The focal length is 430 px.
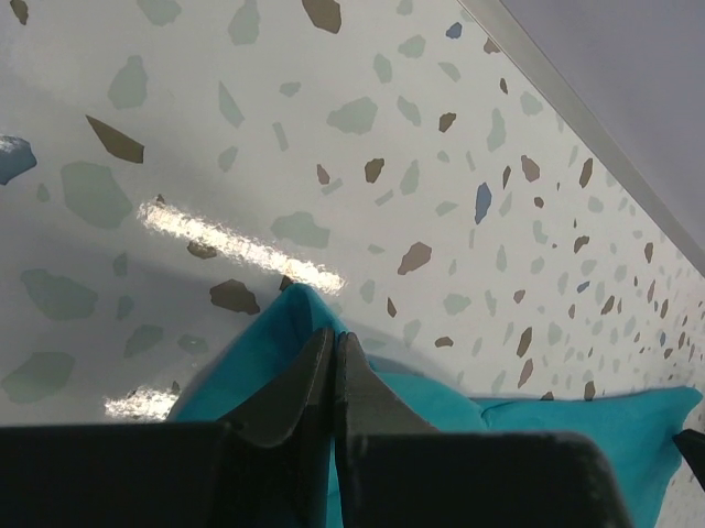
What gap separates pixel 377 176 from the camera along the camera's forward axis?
189 mm

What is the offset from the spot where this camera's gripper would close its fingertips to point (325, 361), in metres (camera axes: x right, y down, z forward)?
(-0.001, 0.000, -0.038)

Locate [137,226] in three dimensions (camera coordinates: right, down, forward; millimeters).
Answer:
(-73, -14, 139)

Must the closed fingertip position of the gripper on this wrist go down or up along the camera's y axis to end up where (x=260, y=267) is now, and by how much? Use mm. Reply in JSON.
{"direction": "up", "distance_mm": 24}

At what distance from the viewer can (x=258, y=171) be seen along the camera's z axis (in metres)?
0.16

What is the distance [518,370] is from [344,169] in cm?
18.2

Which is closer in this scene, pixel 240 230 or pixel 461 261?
pixel 240 230

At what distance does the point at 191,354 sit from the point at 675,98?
289mm

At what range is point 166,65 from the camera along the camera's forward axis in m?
0.14

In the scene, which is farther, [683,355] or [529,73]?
[683,355]

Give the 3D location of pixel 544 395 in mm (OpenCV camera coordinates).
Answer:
(131, 91, 302)

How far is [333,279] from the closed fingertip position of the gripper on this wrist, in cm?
4.2

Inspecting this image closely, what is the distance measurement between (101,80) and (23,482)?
13.1 cm

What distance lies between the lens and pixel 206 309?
0.16 metres

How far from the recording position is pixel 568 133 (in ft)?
0.86

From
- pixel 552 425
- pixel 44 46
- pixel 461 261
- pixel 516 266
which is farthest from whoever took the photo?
pixel 552 425

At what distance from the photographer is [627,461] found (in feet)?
1.28

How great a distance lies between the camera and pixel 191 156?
144mm

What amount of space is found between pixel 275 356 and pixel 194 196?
0.227 feet

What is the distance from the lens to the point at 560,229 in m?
0.28

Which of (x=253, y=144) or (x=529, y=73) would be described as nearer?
(x=253, y=144)

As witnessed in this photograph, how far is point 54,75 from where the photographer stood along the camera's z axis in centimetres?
12.0

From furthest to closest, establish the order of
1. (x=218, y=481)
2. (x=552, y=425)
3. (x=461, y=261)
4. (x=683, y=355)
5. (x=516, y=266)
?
(x=683, y=355), (x=552, y=425), (x=516, y=266), (x=461, y=261), (x=218, y=481)

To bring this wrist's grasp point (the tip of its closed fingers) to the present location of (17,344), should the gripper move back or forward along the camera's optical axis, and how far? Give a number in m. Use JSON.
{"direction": "back", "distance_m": 0.022}

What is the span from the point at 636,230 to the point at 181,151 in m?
0.34

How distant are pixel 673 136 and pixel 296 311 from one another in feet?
0.91

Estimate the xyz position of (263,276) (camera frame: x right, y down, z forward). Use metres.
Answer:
(-0.037, 0.004, 0.167)
